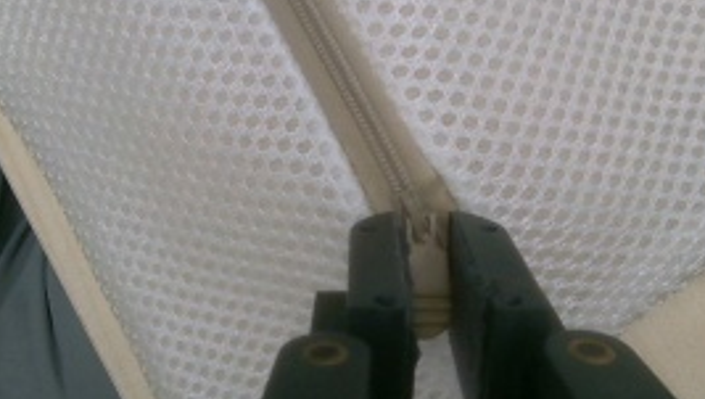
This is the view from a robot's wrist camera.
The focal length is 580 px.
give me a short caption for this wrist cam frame A gripper holds the pull of a beige zipper on white mesh fabric.
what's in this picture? A dark two-fingered gripper is closed around a beige zipper pull on white mesh fabric with beige edging, with some dark material at the lower left.
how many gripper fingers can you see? There are two gripper fingers in view.
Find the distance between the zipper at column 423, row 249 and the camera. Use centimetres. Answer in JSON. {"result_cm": 10.4}
